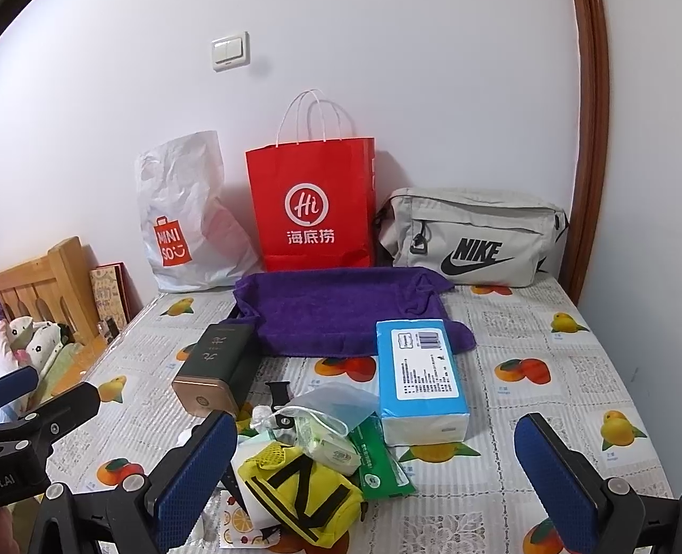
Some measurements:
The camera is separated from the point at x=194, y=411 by 14.4 inches.
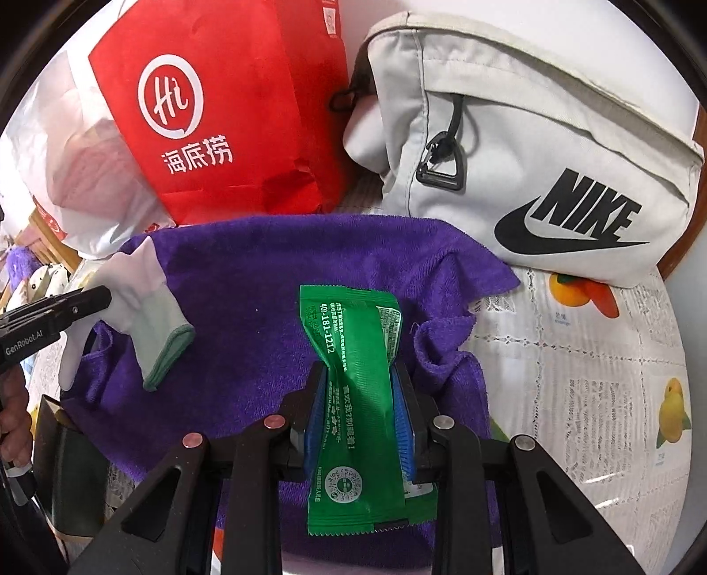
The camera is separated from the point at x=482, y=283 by 6.7 inches.
